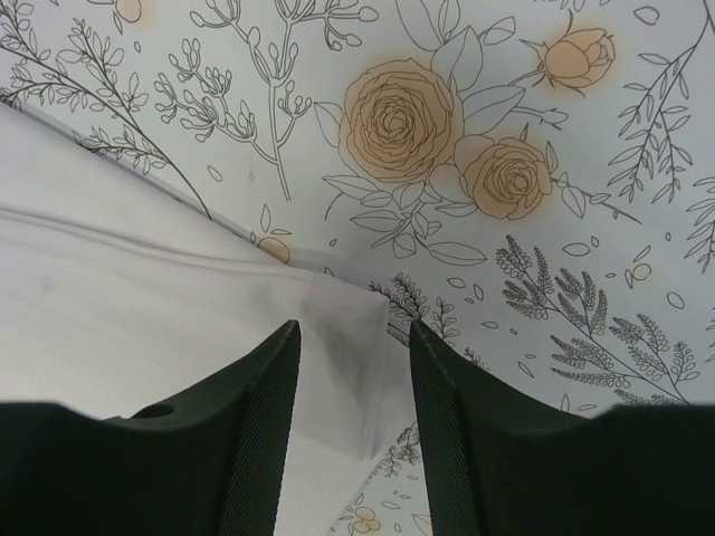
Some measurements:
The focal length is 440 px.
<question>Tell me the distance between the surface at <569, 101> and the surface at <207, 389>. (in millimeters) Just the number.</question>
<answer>130</answer>
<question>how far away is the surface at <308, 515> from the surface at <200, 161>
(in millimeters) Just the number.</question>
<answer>176</answer>
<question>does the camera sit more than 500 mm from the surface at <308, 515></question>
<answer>no</answer>
